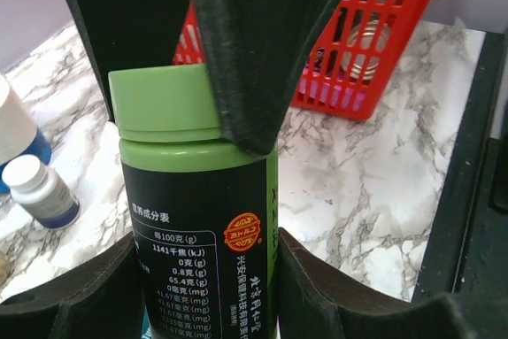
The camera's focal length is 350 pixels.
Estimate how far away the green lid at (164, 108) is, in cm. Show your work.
Actual size ~ 1.8 cm
Edge pixels: (161, 67), (167, 141)
Size in pixels = sqrt((167 - 161)**2 + (141 - 67)**2) = 74 px
Depth = focal length * actual size / size in pixels = 350 * 1.8 / 74 = 8.5 cm
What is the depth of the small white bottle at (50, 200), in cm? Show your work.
Actual size ~ 9.4 cm
Edge pixels: (11, 161), (72, 222)
Size in pixels = sqrt((72 - 11)**2 + (222 - 161)**2) = 86 px
Depth = focal length * actual size / size in pixels = 350 * 9.4 / 86 = 38.3 cm
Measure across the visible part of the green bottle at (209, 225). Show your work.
Actual size ~ 4.3 cm
Edge pixels: (136, 237), (276, 215)
Size in pixels = sqrt((276 - 136)**2 + (237 - 215)**2) = 142 px
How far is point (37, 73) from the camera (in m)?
0.594
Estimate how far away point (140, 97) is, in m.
0.085
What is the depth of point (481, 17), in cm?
58.4
